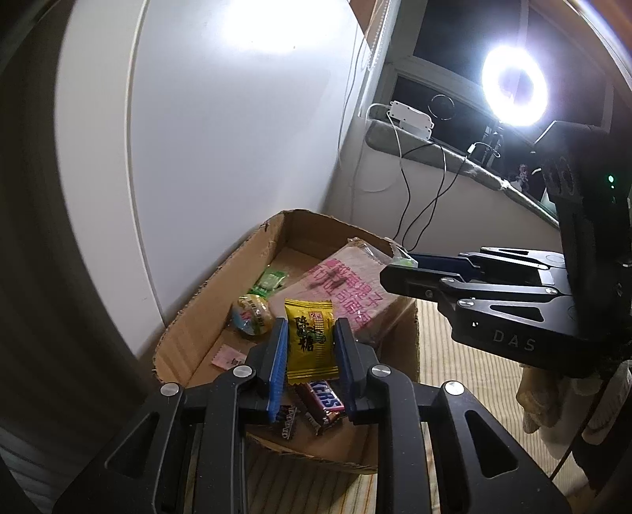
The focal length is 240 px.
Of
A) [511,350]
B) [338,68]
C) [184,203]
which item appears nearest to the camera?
[511,350]

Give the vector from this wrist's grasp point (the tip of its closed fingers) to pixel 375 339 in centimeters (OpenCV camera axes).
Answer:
(4.9, 2.5, 4.6)

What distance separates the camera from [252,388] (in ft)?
0.239

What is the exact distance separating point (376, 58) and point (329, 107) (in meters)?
0.376

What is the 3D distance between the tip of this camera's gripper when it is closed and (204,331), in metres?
0.100

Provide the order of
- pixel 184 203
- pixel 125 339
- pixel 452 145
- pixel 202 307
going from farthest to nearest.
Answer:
pixel 452 145
pixel 202 307
pixel 184 203
pixel 125 339

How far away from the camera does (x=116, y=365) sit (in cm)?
11.6

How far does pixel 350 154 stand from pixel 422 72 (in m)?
0.915

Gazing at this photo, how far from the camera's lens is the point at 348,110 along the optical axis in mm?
479

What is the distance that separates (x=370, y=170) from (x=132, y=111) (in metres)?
0.631

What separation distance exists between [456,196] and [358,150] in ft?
0.991

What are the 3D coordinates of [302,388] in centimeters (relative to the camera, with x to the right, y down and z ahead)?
(-0.7, 9.5, 16.5)

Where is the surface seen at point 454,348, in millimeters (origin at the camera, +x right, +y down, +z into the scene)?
(181, 110, 256)

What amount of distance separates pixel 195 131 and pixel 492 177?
27.81 inches

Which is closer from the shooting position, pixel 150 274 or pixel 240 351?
pixel 150 274

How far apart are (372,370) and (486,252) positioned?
5.51 inches

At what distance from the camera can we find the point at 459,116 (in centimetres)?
101.4

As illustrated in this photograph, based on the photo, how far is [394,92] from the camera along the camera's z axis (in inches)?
41.43

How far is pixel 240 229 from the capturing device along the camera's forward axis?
0.237 meters

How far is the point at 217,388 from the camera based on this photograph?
0.066 m

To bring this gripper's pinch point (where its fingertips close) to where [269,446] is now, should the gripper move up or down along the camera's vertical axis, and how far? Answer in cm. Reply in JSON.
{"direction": "down", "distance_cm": 6.2}

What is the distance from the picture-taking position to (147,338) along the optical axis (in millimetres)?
132

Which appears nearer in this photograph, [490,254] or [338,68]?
[490,254]

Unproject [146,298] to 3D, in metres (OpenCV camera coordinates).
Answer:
(-0.103, 0.023, 0.126)

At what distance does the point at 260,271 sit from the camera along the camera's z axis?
271 millimetres

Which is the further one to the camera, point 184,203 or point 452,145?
point 452,145

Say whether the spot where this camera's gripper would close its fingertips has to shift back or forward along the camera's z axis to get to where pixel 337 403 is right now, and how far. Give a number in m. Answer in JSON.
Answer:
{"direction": "forward", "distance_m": 0.028}
